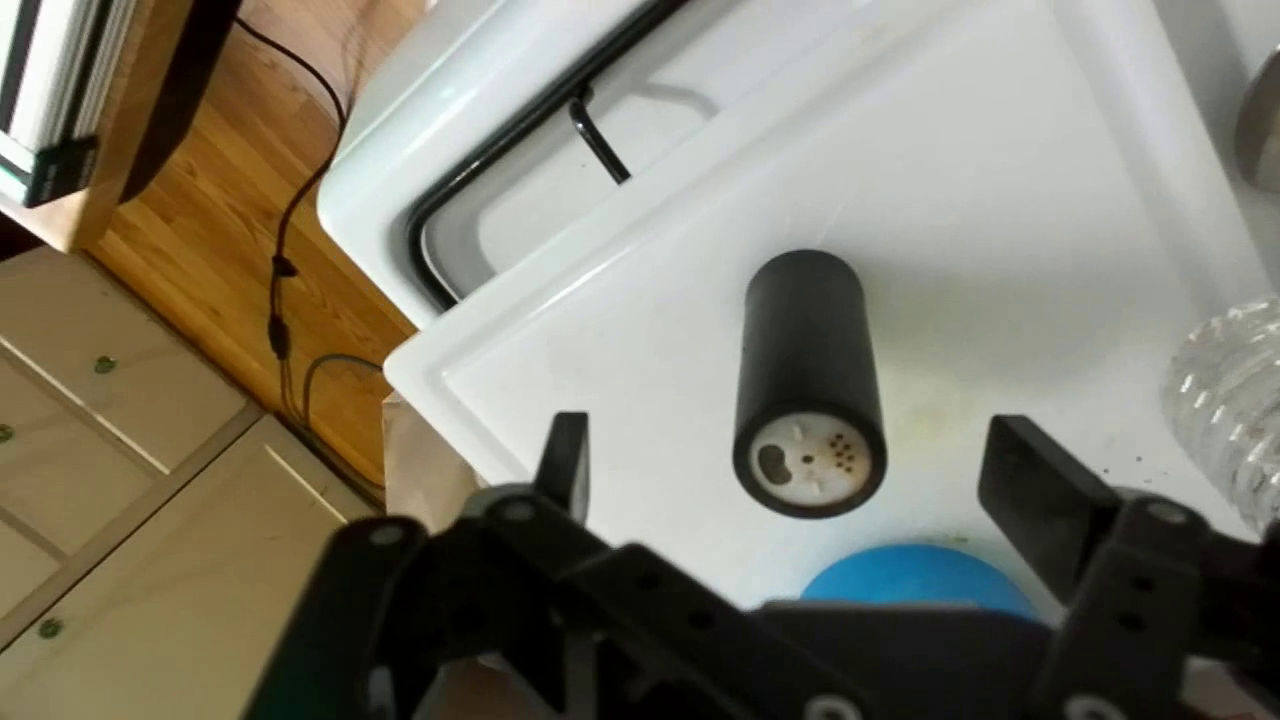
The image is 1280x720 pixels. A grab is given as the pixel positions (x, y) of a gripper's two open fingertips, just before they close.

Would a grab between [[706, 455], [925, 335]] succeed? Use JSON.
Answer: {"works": true}

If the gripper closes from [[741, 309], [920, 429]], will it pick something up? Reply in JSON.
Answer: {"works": true}

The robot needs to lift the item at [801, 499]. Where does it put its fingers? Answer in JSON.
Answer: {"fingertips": [[700, 398], [918, 390]]}

